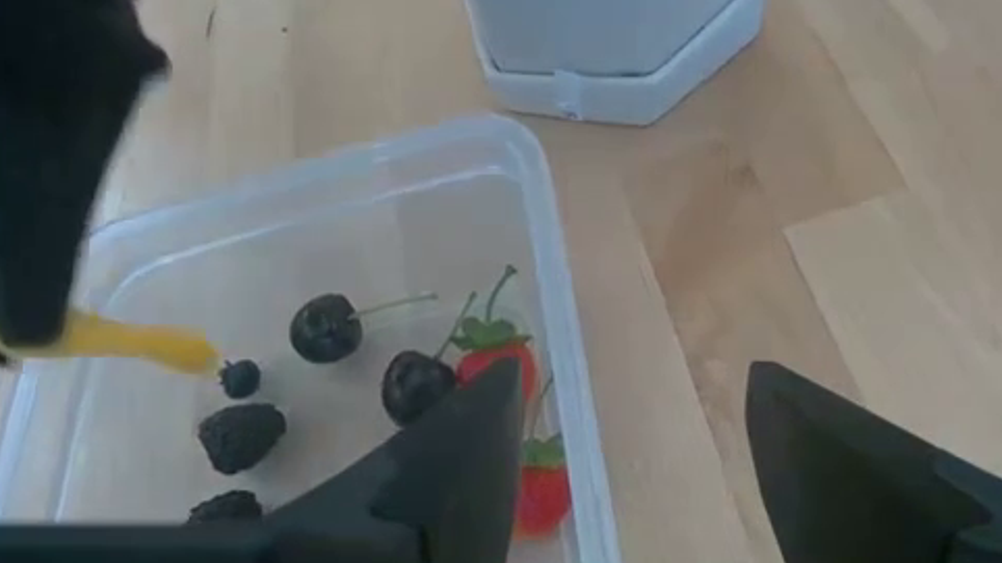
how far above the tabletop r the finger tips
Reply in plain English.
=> The drop is 10.6cm.
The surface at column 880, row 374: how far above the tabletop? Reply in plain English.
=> It's 0.0cm up.
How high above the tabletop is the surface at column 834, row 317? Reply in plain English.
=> Its height is 0.0cm.
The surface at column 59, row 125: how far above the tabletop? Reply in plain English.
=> It's 12.8cm up.
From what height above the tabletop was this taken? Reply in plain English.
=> It's 21.1cm up.
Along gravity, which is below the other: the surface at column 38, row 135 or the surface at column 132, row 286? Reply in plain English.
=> The surface at column 132, row 286 is lower.
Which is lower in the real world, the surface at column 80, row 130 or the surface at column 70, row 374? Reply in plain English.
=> The surface at column 70, row 374 is lower.
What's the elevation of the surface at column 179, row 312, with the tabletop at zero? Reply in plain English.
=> It's 3.8cm up.
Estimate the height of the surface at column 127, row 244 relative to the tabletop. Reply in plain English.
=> Its height is 6.5cm.
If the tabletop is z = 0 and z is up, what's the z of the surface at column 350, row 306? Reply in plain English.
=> It's 1.7cm up.
